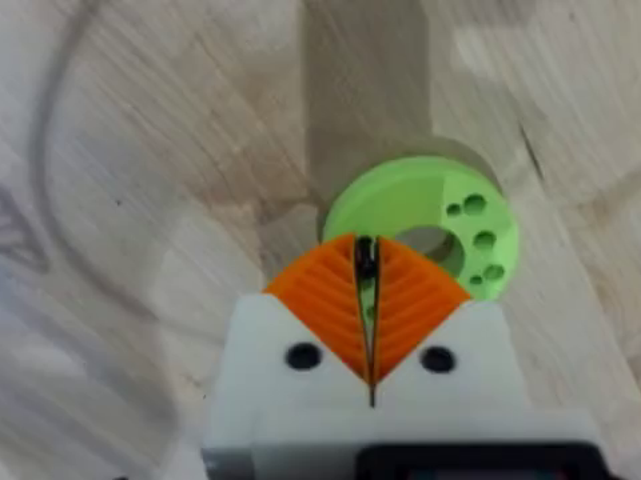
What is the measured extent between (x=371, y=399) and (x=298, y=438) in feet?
0.090

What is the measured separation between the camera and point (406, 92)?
0.197 meters

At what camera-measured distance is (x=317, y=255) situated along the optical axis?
180mm

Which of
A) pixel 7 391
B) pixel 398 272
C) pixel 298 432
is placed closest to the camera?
pixel 298 432

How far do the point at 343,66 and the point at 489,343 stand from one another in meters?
0.119

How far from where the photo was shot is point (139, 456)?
30.5cm

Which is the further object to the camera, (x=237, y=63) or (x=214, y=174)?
(x=214, y=174)

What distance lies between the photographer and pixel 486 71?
192 millimetres

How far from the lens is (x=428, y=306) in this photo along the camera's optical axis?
6.38 inches

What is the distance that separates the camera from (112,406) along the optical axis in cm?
28.4

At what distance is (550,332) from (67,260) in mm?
249

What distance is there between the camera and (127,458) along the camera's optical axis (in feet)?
1.003

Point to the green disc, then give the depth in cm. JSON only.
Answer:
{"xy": [422, 220], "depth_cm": 20.4}

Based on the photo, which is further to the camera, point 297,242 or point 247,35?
point 297,242

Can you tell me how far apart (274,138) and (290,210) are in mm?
34

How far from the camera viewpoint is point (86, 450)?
0.989 ft

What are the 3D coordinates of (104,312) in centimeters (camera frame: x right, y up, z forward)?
(-10.6, -3.6, 25.1)

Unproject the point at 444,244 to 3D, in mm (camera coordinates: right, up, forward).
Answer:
(59, -2, 230)
